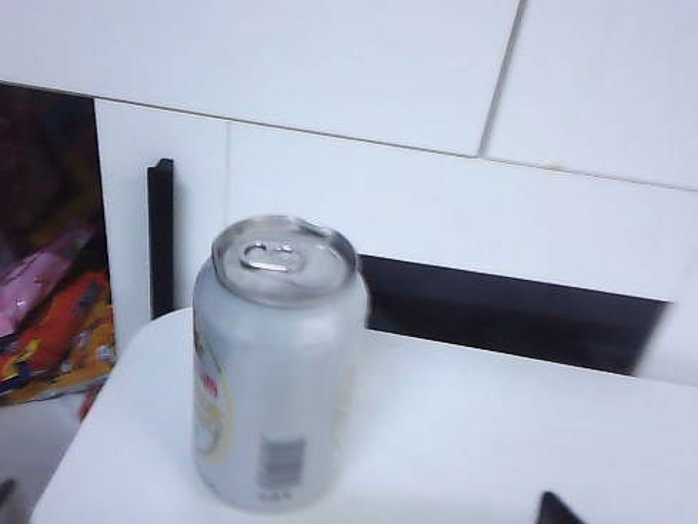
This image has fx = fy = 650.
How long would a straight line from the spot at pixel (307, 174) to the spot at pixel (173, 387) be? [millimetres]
127 millimeters
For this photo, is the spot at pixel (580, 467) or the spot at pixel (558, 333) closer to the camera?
The spot at pixel (580, 467)
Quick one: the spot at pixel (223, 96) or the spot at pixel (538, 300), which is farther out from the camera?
The spot at pixel (538, 300)
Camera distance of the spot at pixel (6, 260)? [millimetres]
757 millimeters
